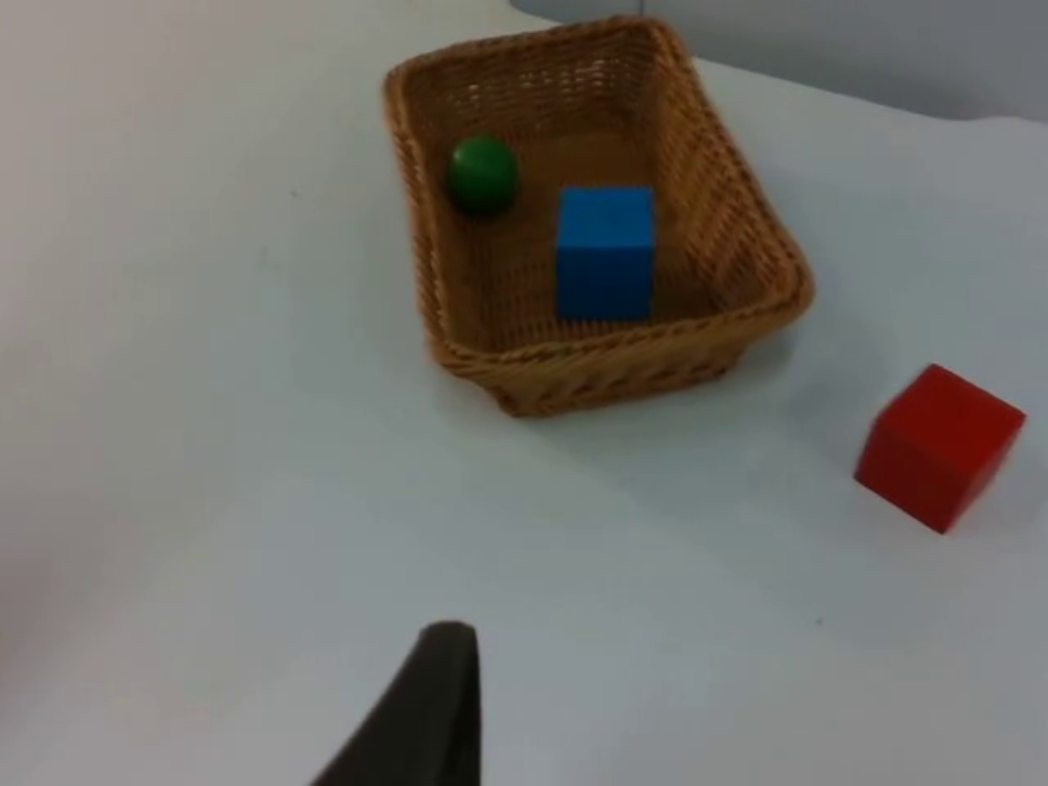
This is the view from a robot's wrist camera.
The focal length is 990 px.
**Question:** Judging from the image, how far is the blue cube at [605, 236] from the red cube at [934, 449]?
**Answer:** ~18.9 cm.

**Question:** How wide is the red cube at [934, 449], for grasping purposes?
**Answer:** ~5.5 cm.

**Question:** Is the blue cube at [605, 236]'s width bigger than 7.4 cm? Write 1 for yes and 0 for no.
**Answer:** 0

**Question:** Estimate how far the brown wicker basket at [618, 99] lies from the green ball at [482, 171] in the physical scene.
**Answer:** ~14.3 cm.

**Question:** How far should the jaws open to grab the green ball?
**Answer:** ~4.1 cm.

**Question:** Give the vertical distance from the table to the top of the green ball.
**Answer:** ~5.5 cm.

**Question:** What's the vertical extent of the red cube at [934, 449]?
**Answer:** ~5.0 cm.

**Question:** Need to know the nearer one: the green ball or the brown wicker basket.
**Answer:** The green ball.

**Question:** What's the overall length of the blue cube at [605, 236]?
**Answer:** ~7.1 cm.

